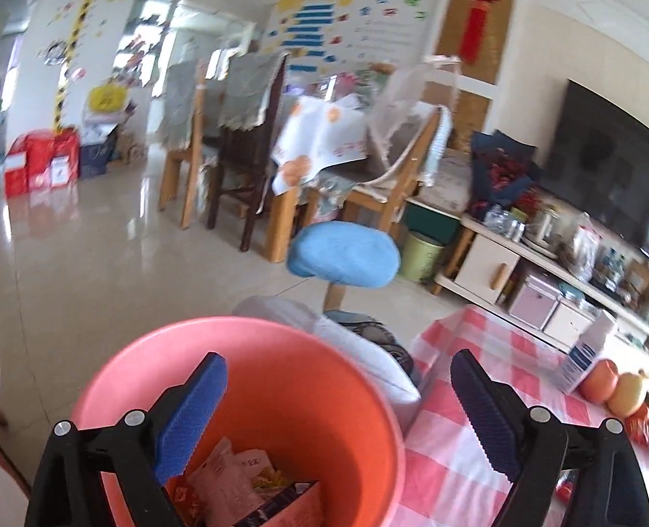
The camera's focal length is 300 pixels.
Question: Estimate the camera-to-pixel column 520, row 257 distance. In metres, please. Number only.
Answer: 1.21

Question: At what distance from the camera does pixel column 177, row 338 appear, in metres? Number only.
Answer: 0.21

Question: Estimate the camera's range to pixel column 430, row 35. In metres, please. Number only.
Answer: 1.34

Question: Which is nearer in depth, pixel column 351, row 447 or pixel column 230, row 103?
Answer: pixel column 351, row 447

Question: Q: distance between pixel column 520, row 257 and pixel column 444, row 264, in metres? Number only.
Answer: 0.42

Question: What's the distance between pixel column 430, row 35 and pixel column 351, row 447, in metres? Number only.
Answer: 2.04

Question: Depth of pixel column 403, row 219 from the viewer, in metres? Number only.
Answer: 1.57

